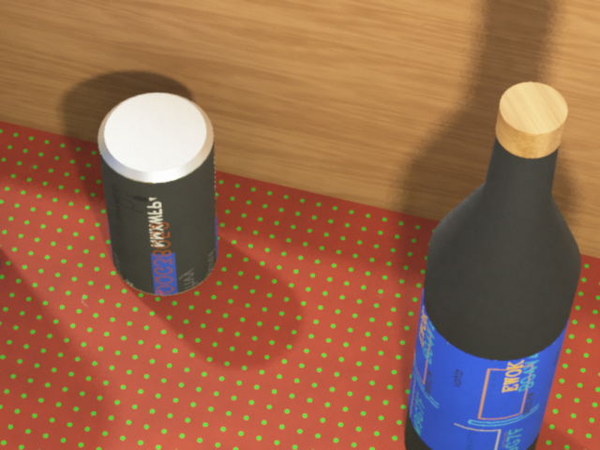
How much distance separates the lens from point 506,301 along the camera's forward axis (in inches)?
32.52

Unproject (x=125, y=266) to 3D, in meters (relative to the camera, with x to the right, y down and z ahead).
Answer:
(-0.106, 0.025, 1.047)

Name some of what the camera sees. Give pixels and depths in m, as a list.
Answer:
- bottle (497, 292): 0.824 m

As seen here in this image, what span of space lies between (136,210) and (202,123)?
0.206 feet

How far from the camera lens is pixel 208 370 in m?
1.030

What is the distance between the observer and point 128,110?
3.248 feet

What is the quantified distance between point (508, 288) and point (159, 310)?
0.298 m

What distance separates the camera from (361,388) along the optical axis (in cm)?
102.4

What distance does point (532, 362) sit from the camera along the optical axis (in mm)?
869

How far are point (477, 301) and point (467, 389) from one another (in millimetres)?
76

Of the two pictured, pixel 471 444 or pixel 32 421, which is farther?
pixel 32 421

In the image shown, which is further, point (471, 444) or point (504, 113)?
point (471, 444)

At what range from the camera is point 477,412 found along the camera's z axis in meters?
0.904

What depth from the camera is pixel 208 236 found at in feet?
3.395

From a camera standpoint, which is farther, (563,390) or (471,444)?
(563,390)

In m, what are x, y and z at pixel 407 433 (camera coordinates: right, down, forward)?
(0.062, 0.120, 0.986)

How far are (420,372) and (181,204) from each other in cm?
17.4

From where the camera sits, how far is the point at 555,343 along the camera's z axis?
87.2 centimetres
